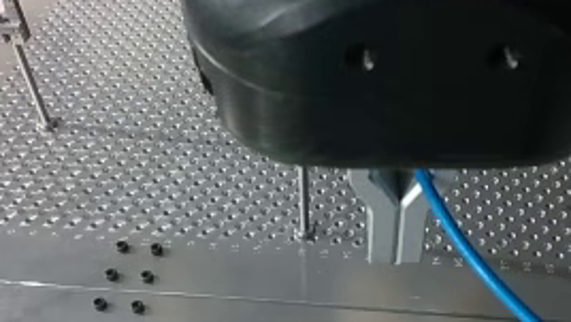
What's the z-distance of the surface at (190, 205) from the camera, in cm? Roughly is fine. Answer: 62
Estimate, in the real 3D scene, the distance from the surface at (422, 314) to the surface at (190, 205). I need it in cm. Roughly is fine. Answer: 24
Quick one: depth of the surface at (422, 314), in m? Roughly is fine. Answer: 0.52
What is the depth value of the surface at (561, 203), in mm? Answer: 601
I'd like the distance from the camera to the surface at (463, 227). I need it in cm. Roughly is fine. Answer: 59
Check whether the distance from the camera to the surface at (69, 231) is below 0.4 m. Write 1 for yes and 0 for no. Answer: 0
